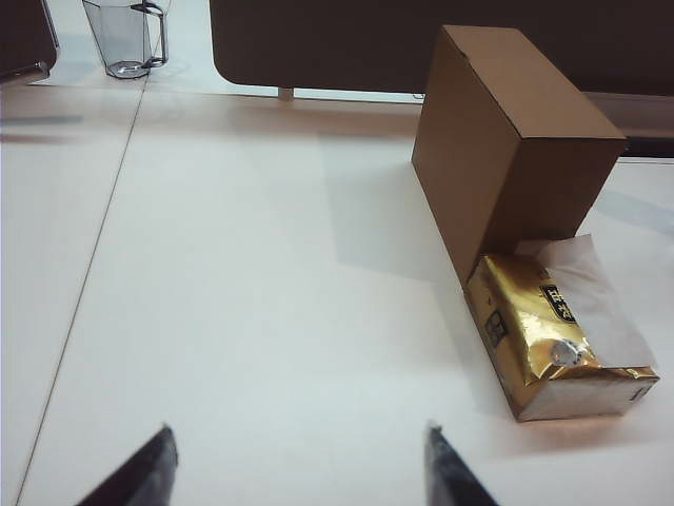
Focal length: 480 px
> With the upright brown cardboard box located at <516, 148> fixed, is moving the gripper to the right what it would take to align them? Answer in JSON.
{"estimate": true}
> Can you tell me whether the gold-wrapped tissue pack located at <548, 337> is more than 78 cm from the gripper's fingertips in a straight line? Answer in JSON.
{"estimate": false}
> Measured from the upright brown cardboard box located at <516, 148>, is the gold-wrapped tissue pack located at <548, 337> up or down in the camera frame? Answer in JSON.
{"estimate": "down"}
